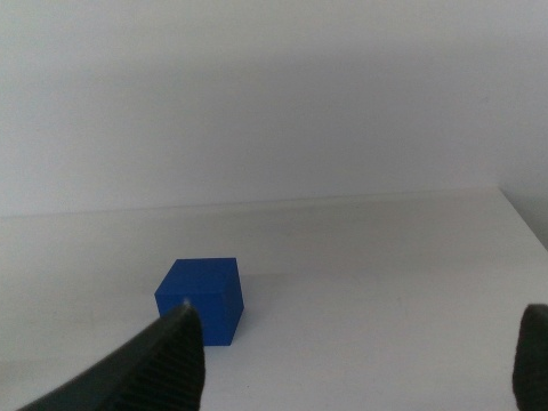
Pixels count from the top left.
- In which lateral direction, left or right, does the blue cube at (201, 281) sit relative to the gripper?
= left
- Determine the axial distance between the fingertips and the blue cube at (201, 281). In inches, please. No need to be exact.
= 10
